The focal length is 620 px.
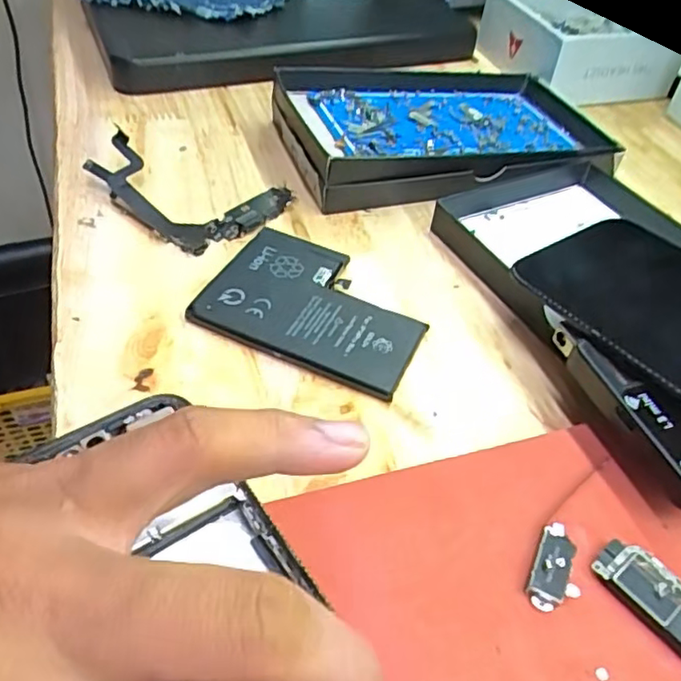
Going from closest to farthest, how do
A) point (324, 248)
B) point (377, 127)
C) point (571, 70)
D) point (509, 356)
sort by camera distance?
point (509, 356), point (324, 248), point (377, 127), point (571, 70)

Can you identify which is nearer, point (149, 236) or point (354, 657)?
point (354, 657)

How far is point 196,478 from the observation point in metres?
0.124

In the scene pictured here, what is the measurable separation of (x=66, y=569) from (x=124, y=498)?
1.8 centimetres

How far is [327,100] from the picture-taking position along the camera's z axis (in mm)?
341

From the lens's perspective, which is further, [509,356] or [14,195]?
[14,195]

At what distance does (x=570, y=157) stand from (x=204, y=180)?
0.188 metres

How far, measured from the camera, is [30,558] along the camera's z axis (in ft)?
0.335

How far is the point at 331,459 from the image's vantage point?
0.447 ft

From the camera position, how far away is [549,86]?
375 mm

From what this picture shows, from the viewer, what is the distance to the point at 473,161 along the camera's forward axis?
0.301m

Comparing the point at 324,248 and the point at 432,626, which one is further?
the point at 324,248

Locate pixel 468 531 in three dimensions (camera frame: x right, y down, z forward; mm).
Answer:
(39, 59, 190)

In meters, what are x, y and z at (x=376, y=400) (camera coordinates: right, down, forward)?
(0.013, 0.022, 0.229)

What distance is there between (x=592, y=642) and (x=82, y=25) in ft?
1.609

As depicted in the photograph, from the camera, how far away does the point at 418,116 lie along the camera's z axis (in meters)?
0.336

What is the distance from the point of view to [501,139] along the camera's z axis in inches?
13.45

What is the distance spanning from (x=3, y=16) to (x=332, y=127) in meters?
0.558

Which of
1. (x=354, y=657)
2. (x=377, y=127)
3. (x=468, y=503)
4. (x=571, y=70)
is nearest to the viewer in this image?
(x=354, y=657)

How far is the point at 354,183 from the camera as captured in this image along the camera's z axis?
29.3 centimetres

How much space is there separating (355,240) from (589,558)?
17.2 cm

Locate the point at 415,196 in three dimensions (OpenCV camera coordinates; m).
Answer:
(0.038, -0.072, 0.311)

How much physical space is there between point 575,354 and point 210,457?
0.482ft
